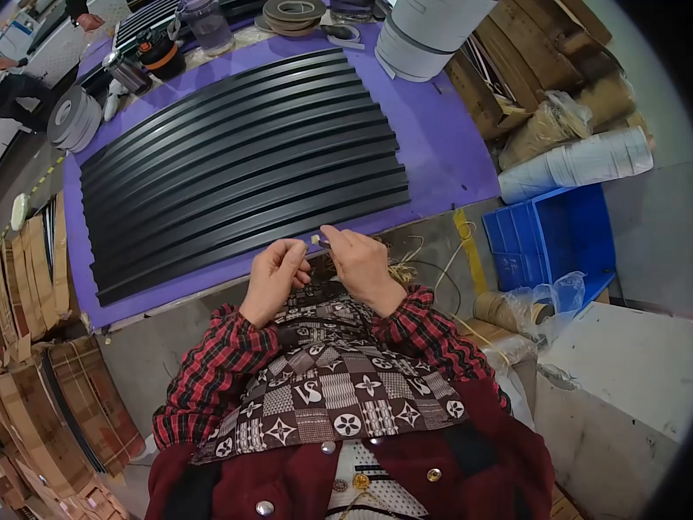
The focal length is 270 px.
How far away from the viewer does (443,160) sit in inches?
21.60

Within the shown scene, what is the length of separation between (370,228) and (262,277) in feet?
1.058

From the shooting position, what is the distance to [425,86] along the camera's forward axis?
558mm

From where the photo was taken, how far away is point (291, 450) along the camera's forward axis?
15.4cm

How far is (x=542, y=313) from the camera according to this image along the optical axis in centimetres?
88.5

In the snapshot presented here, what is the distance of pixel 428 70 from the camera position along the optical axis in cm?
54.3

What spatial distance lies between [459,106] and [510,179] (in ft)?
2.840

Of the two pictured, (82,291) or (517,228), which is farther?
(517,228)

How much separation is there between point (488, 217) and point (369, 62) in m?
1.065

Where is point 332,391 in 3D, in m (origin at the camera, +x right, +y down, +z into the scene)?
(-0.009, 0.111, 0.205)

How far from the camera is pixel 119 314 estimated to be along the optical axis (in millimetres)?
482

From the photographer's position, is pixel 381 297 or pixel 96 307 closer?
pixel 381 297

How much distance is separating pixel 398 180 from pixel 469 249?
979mm

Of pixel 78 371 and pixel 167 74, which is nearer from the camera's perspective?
pixel 167 74

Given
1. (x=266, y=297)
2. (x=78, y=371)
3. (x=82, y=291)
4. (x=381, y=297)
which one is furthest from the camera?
(x=78, y=371)

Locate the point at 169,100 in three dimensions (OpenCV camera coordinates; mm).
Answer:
(-448, -440, 498)

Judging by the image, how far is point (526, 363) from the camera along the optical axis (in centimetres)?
86.7

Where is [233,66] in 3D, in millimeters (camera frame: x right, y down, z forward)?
(-267, -508, 507)

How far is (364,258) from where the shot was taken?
12.73 inches

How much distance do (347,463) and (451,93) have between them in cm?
78.2

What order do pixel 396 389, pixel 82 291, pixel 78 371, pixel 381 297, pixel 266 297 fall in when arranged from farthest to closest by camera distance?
1. pixel 78 371
2. pixel 82 291
3. pixel 381 297
4. pixel 266 297
5. pixel 396 389

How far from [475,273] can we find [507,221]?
344mm

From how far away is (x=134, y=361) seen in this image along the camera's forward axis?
1105 millimetres
